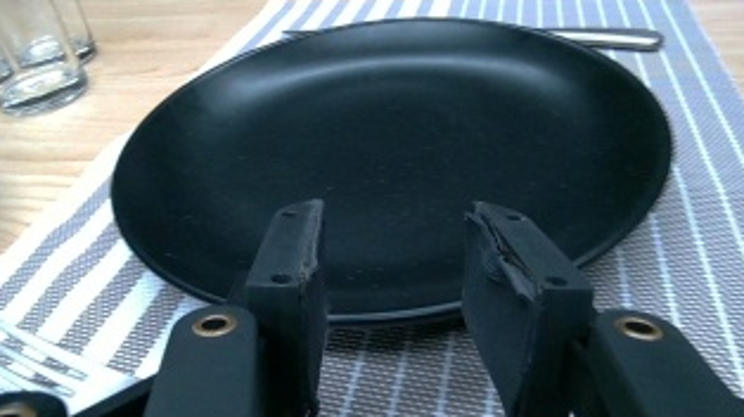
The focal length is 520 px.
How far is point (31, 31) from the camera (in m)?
0.296
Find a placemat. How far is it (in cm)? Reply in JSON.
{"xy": [726, 264], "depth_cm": 16.6}
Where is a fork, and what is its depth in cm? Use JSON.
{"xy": [72, 375], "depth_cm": 16.4}
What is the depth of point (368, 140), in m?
0.236
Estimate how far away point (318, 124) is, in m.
0.250
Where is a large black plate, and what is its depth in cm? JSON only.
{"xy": [401, 119], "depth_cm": 24.5}
